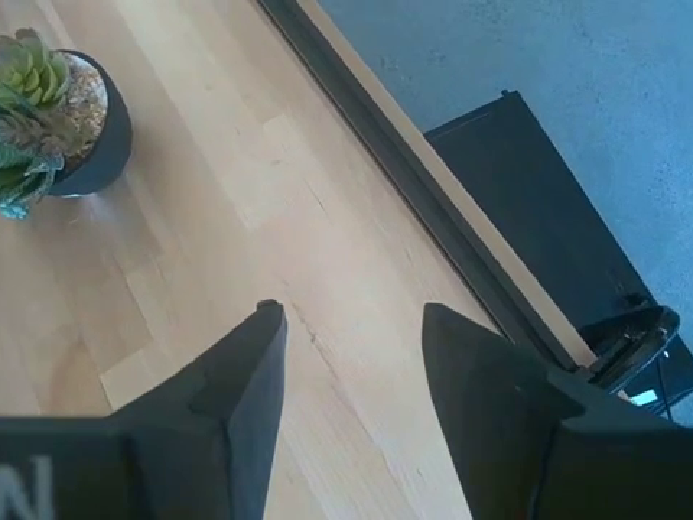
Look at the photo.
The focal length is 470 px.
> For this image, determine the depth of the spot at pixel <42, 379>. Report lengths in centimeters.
31.5cm
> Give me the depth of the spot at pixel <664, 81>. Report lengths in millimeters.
1253mm
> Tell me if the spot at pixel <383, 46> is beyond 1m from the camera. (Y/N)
Y
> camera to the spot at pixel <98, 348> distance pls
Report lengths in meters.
0.317m
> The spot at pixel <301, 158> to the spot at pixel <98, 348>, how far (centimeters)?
19.8cm
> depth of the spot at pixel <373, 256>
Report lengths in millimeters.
315mm
